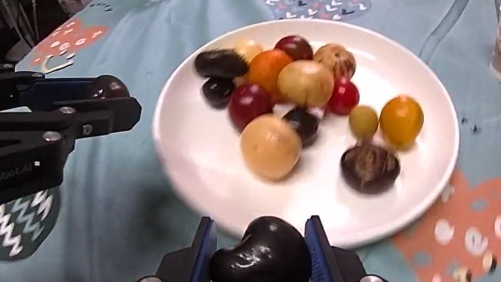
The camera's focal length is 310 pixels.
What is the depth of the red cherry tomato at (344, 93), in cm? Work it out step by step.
Physical size ≈ 3.1 cm
Edge pixels: (339, 114), (349, 80)
Size in pixels = √((349 - 339)² + (114 - 80)²) = 35 px
Distance from the camera = focal length · physical size / size in pixels = 310 · 3.1 / 35 = 27.5 cm
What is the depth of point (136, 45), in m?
0.386
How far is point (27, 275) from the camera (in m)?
0.194
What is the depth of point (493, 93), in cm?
28.0
